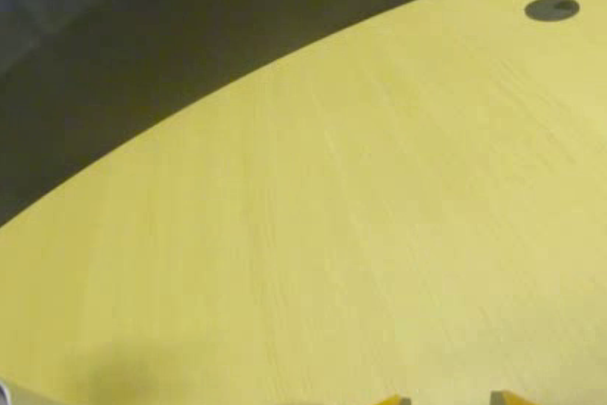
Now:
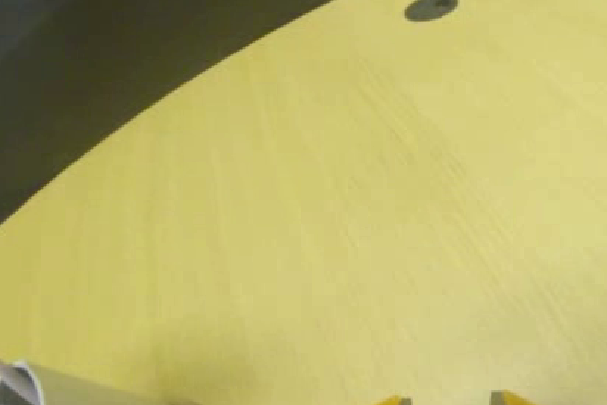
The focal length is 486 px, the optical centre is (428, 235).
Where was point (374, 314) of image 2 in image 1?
[527, 303]
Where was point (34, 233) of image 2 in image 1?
[88, 203]
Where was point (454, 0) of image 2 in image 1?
[568, 4]
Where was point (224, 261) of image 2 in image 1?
[341, 241]
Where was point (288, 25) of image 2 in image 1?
[389, 13]
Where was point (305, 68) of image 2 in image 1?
[417, 54]
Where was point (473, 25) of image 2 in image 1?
[593, 29]
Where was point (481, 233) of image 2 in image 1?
out of view
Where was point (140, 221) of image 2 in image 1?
[228, 196]
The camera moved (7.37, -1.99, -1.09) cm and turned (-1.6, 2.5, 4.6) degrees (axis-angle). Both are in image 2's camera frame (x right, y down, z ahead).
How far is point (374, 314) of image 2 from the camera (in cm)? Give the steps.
Match in image 1: (527, 303)
Lens distortion: too large to triangulate
Depth ≈ 26.3 cm
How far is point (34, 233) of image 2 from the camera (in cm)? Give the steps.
Match in image 1: (88, 203)
Lens distortion: too large to triangulate
Depth ≈ 45.8 cm
